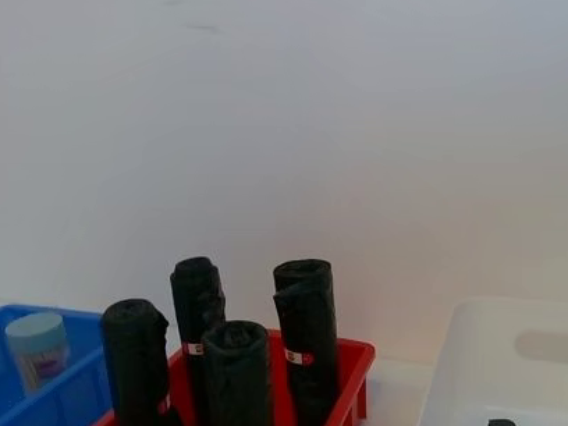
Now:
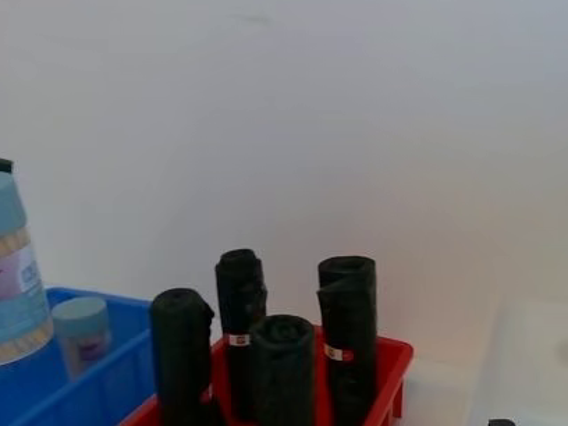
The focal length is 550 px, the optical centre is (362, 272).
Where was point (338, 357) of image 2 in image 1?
[298, 360]
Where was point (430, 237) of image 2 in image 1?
[387, 237]
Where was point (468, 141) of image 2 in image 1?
[419, 141]
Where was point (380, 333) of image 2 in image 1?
[339, 334]
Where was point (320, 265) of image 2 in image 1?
[276, 269]
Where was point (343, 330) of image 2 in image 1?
[301, 333]
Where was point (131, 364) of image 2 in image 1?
[89, 378]
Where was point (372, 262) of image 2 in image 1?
[328, 264]
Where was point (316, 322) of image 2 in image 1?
[273, 326]
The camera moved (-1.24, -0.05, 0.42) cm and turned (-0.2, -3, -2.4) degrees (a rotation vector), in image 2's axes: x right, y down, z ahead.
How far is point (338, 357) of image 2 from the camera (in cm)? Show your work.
Same point in image 1: (298, 360)
Lens distortion: small
With the camera's turn undone = (298, 360) rotated by (0.2, 3, 2.4) degrees = (323, 355)
Parallax in x = 323 − 338 = -15 px
Pixels from centre = 323 − 362 = -39 px
Depth = (focal length × move right − pixels from centre × move ahead) ÷ parallax = (550 × (-1.24) − (-39) × 0.42) ÷ (-15) = (-682 − (-16.38)) ÷ (-15) = -665.62 ÷ (-15) = 44.4 cm
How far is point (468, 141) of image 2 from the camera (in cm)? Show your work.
Same point in image 1: (419, 141)
Lens distortion: small
With the camera's turn undone = (419, 141) rotated by (0.2, 3, 2.4) degrees = (454, 141)
Parallax in x = 454 − 468 = -14 px
Pixels from centre = 454 − 362 = 92 px
Depth = (focal length × move right − pixels from centre × move ahead) ÷ parallax = (550 × (-1.24) − 92 × 0.42) ÷ (-14) = (-682 − 38.64) ÷ (-14) = -720.64 ÷ (-14) = 51.5 cm
